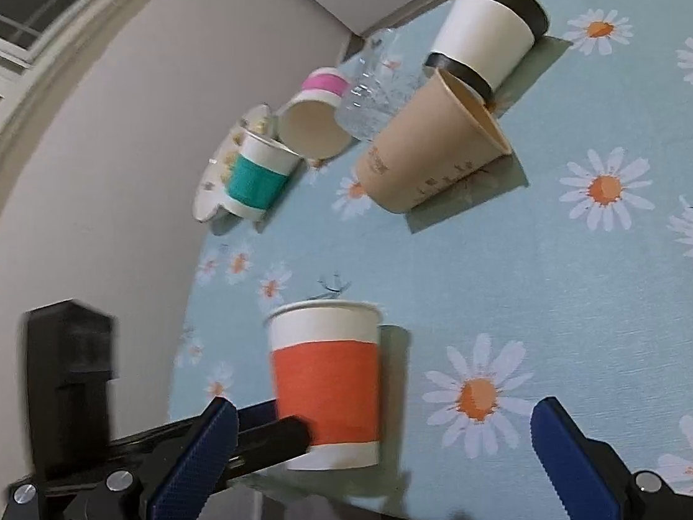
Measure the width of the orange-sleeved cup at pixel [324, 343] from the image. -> 5.7 cm
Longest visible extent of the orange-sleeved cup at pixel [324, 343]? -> 8.8 cm
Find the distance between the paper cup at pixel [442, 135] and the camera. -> 19.7 cm
